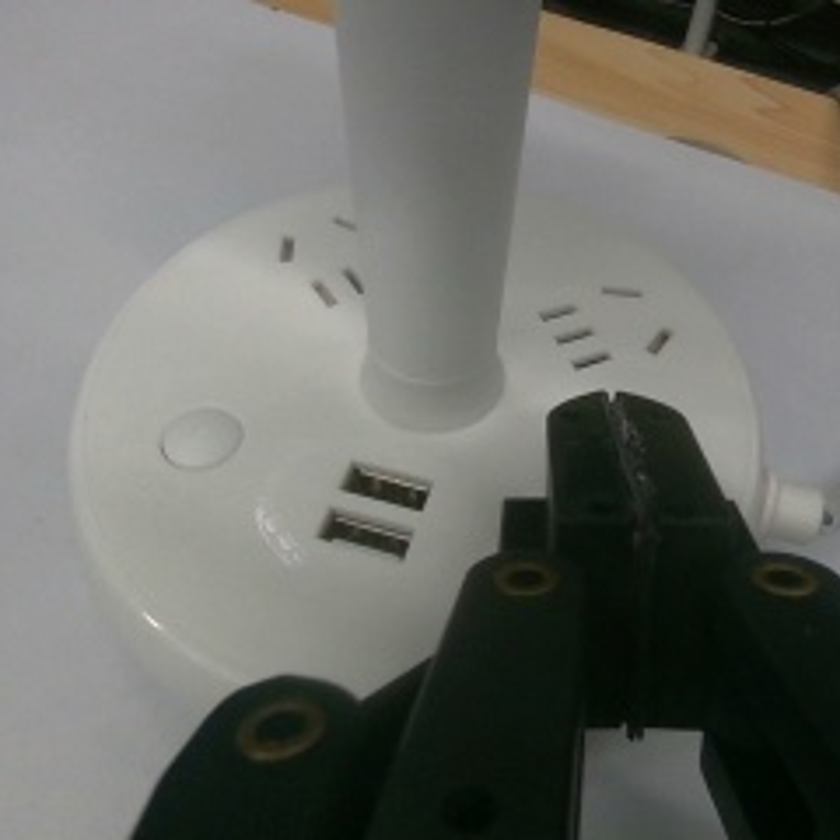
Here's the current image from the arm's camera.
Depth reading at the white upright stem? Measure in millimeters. 95
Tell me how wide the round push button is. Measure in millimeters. 12
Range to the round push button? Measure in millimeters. 119
